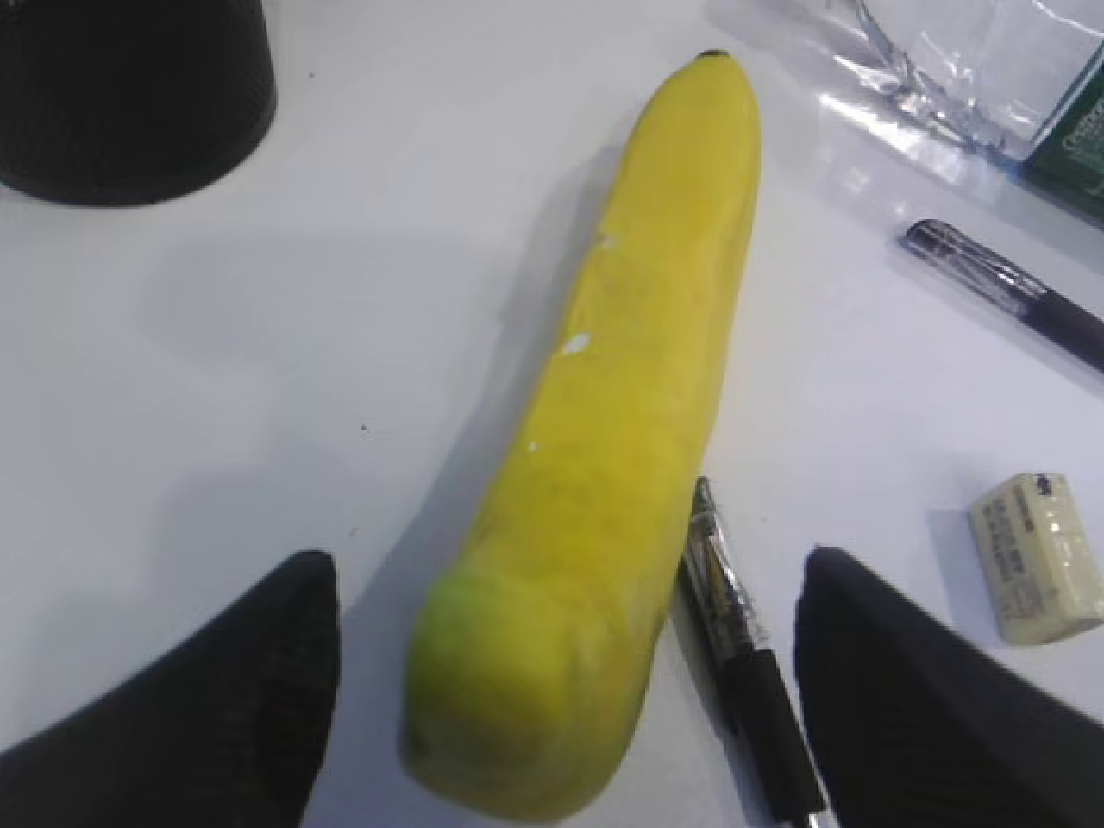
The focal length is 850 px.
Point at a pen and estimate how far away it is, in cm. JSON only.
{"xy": [756, 706], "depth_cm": 16.4}
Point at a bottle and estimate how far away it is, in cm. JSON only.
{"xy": [1003, 73], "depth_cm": 24.7}
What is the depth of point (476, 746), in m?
0.10
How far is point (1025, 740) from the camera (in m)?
0.07
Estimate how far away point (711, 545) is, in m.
0.18
